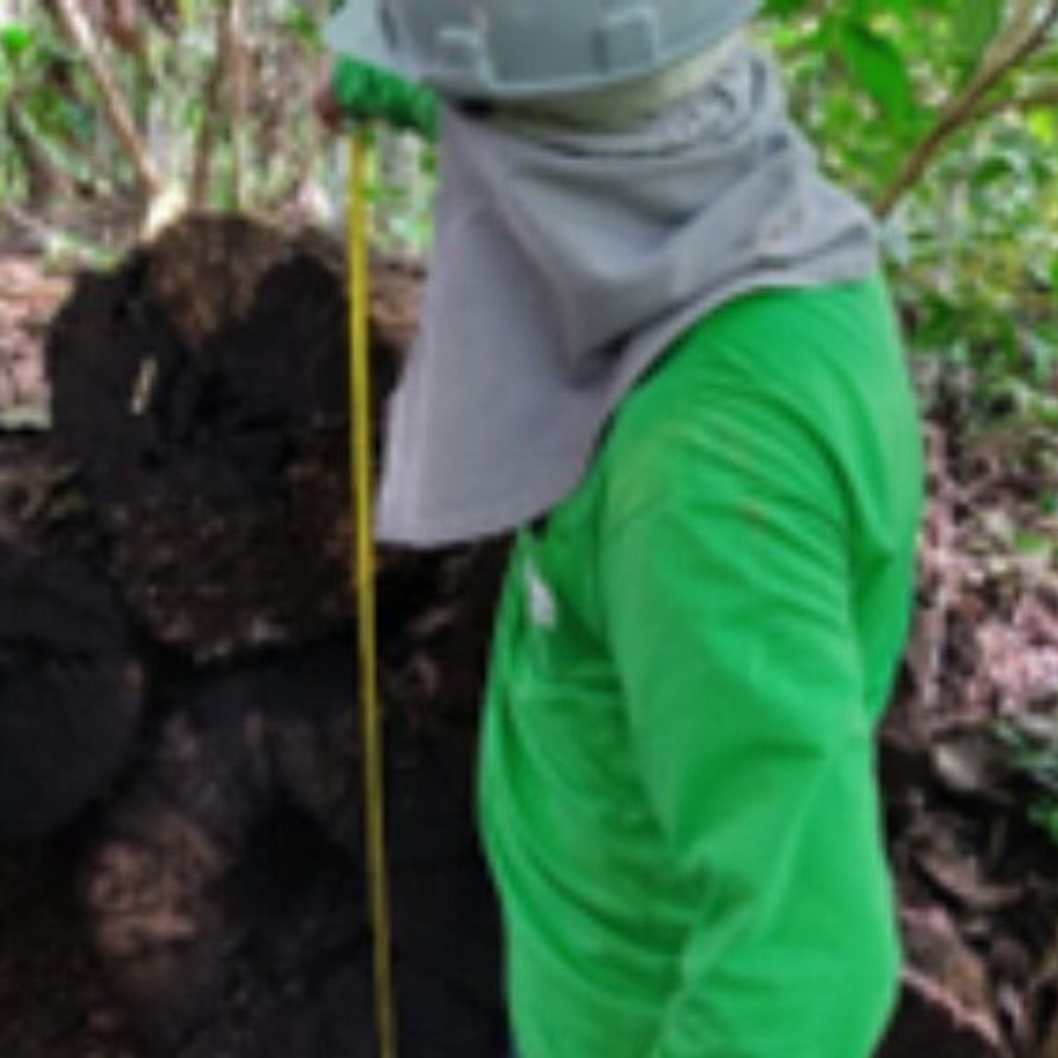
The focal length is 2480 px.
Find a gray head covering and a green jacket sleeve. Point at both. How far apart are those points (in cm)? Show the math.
Gray head covering: pixel (589, 286), depth ≈ 188.9 cm
Green jacket sleeve: pixel (753, 735), depth ≈ 181.9 cm
Offset across the image ≈ 35.7 cm
Depth offset = 188.9 - 181.9 = 7.0 cm
Total distance = √(offset across the image² + depth offset²) = √(35.7² + 7.0²) = 36.4 cm
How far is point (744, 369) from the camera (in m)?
1.846
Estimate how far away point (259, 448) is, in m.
2.732
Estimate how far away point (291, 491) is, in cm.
274.3
